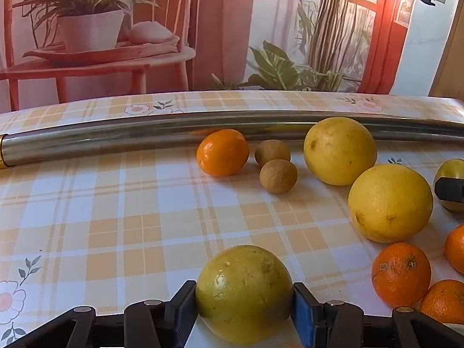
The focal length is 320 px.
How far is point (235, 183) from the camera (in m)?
0.245
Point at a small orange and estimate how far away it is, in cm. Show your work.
Position in the image: (223, 151)
Opposite edges: (198, 165), (246, 141)
Span in pixels = sqrt((246 - 198)^2 + (165 - 141)^2) = 54 px
Physical span: about 4.1 cm
Depth = focal length * physical span / span in pixels = 320 * 4.1 / 54 = 24.3 cm
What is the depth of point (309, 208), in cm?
23.4
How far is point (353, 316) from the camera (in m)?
0.091
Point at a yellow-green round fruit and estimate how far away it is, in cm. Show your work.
Position in the image: (245, 285)
Opposite edges: (214, 256), (275, 332)
Span in pixels = sqrt((275 - 214)^2 + (332 - 256)^2) = 97 px
Physical span: about 4.2 cm
Depth = focal length * physical span / span in pixels = 320 * 4.2 / 97 = 13.9 cm
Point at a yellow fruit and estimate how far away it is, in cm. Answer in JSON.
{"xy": [389, 200], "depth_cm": 18.5}
